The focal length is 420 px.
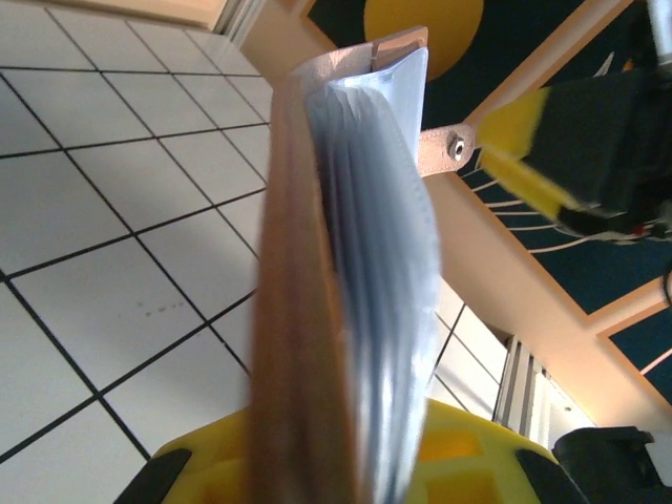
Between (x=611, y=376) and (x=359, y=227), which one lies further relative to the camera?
(x=611, y=376)

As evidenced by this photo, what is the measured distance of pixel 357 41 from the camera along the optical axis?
66.1 centimetres

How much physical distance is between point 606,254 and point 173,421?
603 millimetres

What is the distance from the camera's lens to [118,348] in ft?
0.952

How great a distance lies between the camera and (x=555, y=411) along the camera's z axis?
2.055ft

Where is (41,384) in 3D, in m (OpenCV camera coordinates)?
(-0.178, 0.079, 0.250)

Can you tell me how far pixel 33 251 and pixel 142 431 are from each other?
150mm

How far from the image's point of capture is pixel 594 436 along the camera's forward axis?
36.5 cm

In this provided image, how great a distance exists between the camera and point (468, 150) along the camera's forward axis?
7.72 inches

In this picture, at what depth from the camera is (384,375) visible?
0.061 m

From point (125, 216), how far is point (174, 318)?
0.339 ft

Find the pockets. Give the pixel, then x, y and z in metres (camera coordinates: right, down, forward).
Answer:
(383, 252), at (0.008, 0.000, 0.069)

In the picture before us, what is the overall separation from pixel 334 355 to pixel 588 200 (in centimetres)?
16.7

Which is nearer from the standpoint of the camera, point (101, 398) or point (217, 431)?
point (217, 431)

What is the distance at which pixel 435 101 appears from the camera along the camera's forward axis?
63.6cm

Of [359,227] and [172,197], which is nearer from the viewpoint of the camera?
[359,227]

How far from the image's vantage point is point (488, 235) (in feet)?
2.166

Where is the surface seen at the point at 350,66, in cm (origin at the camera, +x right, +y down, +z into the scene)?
(0.4, -5.1, 11.3)
